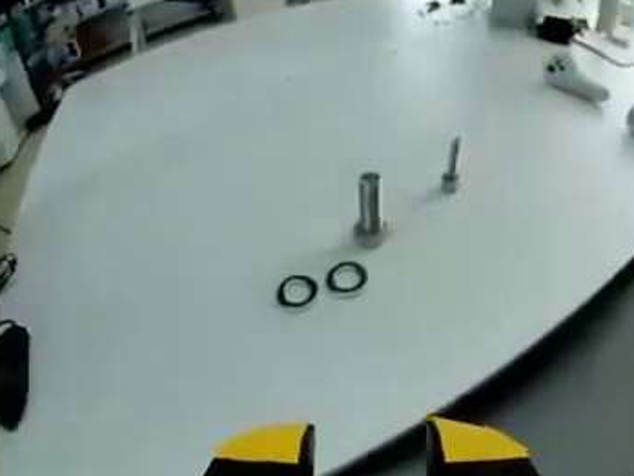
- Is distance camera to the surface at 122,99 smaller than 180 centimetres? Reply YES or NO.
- YES
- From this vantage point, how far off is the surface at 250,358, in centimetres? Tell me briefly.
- The surface at 250,358 lies at roughly 28.7 centimetres from the camera.
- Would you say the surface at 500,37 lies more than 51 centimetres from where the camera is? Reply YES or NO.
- YES
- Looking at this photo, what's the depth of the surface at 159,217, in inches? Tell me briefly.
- The surface at 159,217 appears at a camera distance of 16.5 inches.
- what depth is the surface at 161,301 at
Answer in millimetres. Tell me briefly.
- In this image, the depth of the surface at 161,301 is roughly 336 millimetres.
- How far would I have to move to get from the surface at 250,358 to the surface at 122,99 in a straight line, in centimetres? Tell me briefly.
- The distance from the surface at 250,358 to the surface at 122,99 is 69.8 centimetres.
